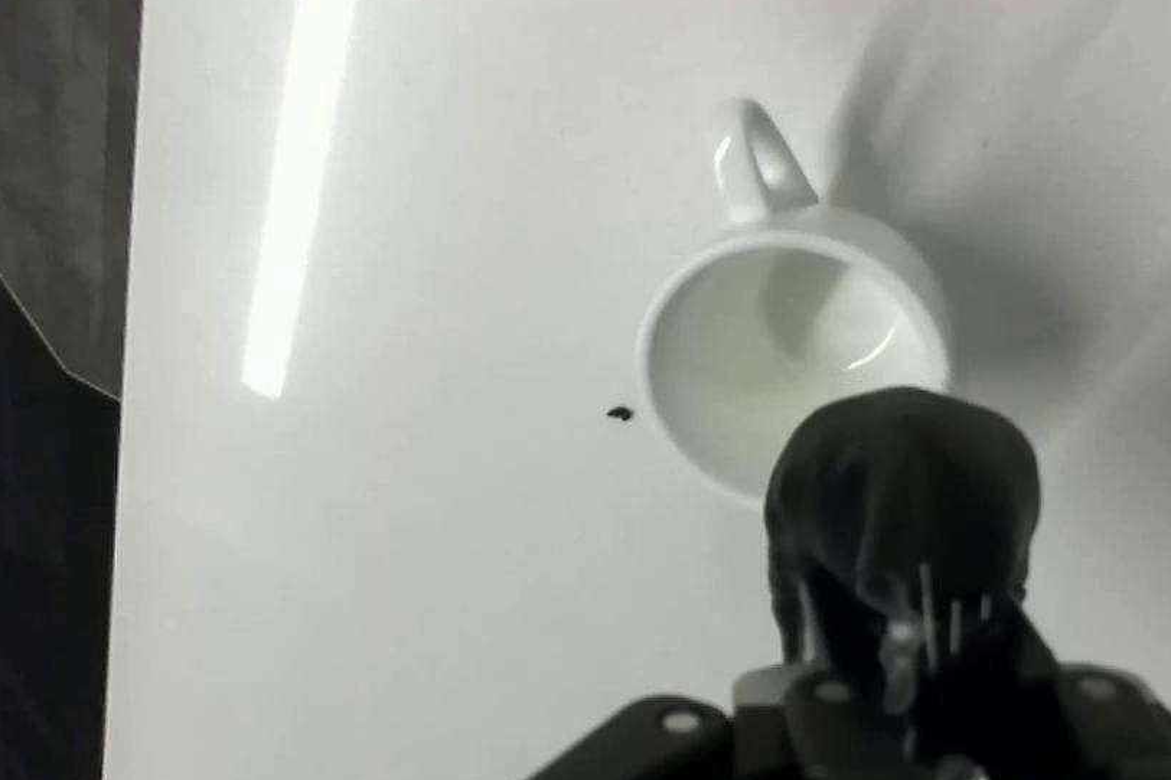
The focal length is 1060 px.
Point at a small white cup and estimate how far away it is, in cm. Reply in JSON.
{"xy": [799, 319], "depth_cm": 23.8}
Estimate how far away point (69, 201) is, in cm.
131.6
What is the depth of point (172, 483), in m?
0.344
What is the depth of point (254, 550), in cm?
35.1
